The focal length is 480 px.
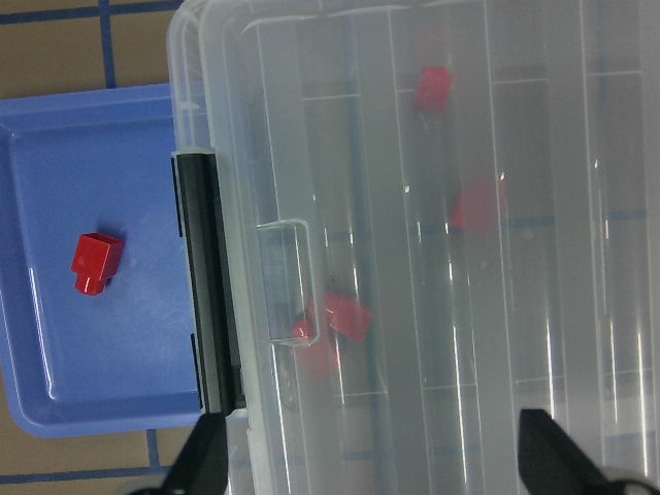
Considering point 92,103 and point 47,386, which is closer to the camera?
point 92,103

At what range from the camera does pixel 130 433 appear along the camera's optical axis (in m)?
0.499

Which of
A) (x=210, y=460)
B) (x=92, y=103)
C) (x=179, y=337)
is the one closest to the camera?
(x=210, y=460)

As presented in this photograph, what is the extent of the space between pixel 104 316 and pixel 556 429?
1.512 feet

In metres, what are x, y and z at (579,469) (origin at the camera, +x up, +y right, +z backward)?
(-0.051, 0.057, -0.111)

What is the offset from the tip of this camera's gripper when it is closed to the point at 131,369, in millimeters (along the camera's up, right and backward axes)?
(-66, -219, -331)

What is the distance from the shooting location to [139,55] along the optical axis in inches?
18.18

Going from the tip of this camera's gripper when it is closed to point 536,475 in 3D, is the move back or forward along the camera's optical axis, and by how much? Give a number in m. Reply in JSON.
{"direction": "back", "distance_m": 0.027}

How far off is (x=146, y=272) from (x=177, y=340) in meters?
0.076

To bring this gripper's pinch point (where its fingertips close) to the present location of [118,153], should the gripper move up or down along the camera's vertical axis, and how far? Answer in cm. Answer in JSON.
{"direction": "up", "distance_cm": 15.2}

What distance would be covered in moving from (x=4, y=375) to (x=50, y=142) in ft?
0.762

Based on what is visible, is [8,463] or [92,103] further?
[8,463]

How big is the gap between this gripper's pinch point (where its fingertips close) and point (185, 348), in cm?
36.9

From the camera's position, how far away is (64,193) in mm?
473

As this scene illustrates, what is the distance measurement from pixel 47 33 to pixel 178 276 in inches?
10.48

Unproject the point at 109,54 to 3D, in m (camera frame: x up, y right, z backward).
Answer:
(0.189, -0.216, -0.462)

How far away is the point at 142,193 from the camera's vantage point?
1.552 feet

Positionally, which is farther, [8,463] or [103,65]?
[8,463]

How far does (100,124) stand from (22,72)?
92 millimetres

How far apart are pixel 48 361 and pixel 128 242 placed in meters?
0.150

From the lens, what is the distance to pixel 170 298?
1.585 ft

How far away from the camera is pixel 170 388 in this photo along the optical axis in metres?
0.493

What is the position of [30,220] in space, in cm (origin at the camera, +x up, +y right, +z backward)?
(2.9, -30.1, -47.5)

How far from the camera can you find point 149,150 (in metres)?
0.469

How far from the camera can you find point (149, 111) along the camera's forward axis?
45.3 centimetres

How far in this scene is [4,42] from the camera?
0.461 metres

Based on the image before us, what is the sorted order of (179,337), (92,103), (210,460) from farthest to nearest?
(179,337) → (92,103) → (210,460)
